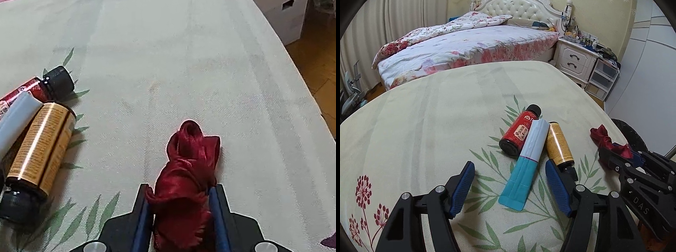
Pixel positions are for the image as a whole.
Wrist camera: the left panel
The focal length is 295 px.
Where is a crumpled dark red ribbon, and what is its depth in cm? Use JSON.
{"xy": [186, 200], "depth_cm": 10.2}
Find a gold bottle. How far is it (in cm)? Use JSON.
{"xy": [40, 150], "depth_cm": 13.4}
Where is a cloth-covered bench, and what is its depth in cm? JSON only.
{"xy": [133, 42], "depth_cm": 21.9}
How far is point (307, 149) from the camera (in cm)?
14.7
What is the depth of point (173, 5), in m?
0.256
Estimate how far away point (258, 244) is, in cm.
7.8
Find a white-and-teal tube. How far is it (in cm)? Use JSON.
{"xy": [9, 128], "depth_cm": 13.8}
